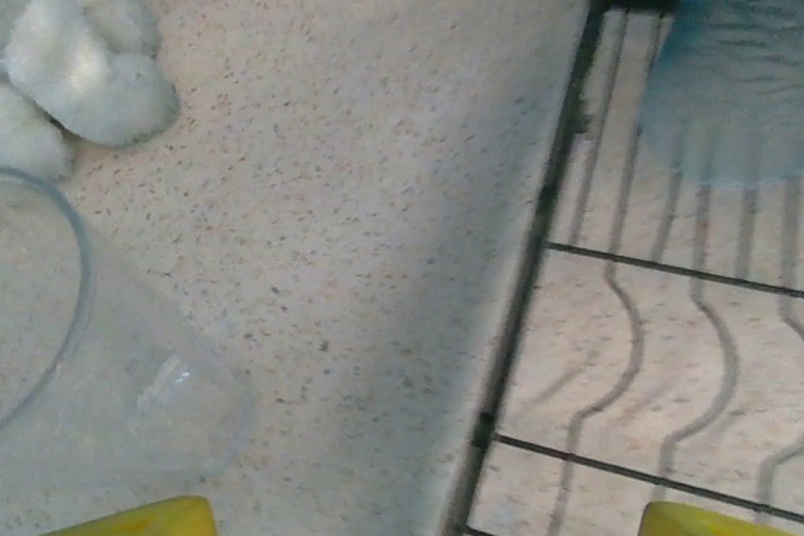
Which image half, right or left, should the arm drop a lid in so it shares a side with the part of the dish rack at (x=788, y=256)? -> right
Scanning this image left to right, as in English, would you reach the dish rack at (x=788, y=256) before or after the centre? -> after
